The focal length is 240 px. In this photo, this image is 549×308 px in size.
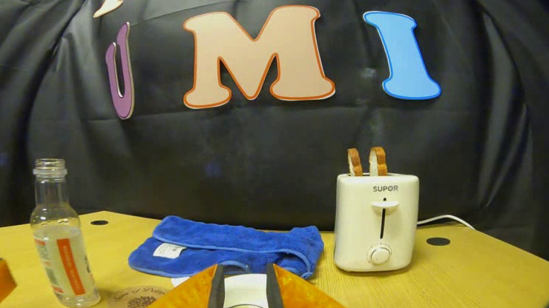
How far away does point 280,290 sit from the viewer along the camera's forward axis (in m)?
0.103

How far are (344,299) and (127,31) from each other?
2.582 feet

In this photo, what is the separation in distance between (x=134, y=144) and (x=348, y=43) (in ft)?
2.268

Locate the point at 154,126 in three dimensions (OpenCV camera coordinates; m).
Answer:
(-0.341, -0.095, 0.612)

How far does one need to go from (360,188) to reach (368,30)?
499 millimetres

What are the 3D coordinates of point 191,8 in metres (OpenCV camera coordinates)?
(-0.246, -0.540, 0.591)

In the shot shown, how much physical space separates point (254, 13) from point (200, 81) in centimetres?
27.8

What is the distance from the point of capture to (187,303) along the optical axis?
83mm

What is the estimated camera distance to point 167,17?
0.602m

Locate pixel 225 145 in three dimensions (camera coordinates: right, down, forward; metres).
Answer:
(-0.122, -0.025, 0.588)

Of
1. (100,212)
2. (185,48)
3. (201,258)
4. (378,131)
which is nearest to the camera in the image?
(201,258)

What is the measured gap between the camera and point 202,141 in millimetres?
594

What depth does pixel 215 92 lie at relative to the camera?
1.853 ft

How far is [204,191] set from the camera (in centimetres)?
60.8

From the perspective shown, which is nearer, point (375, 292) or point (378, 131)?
point (375, 292)

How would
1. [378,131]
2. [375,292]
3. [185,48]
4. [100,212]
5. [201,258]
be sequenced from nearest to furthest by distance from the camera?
1. [375,292]
2. [201,258]
3. [378,131]
4. [185,48]
5. [100,212]

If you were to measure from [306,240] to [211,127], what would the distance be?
1.279 ft

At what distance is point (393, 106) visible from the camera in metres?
0.517

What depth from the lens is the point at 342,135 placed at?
54.5cm

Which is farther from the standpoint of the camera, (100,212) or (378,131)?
(100,212)

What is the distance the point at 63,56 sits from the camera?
1.931ft

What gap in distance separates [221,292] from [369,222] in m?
0.266
